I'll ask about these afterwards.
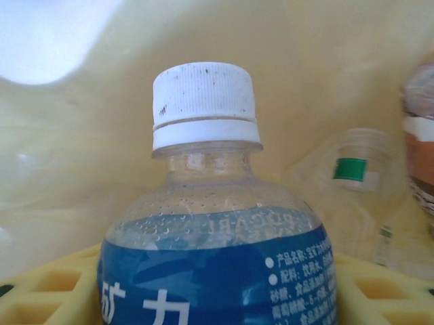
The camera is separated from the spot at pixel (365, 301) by 6 cm.
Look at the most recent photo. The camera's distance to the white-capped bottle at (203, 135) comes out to 7 cm.
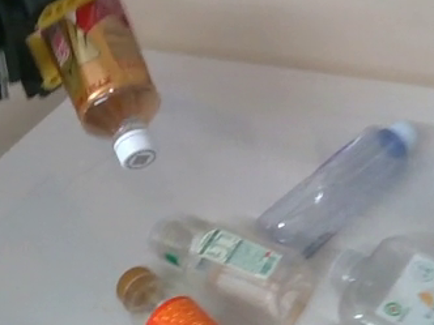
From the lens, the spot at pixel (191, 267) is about 47 cm away.
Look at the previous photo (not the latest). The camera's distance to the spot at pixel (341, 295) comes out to 6 cm.
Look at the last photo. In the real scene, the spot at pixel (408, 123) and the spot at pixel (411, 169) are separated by 7 cm, point to point.
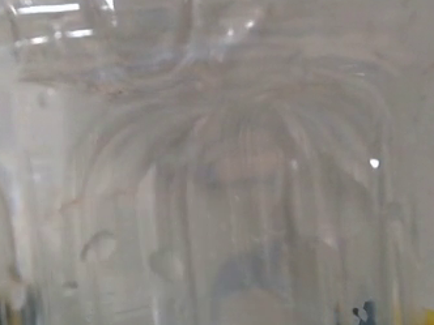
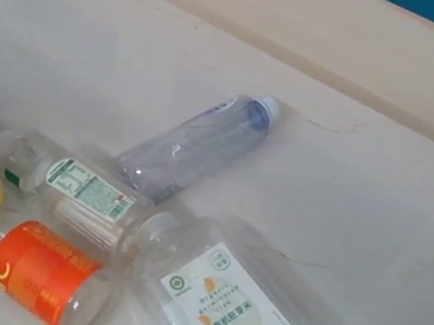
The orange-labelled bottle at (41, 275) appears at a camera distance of 37 cm.
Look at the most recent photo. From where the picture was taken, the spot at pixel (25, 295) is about 37 cm away.
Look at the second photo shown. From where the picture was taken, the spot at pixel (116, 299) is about 52 cm away.
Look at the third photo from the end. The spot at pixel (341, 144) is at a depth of 58 cm.
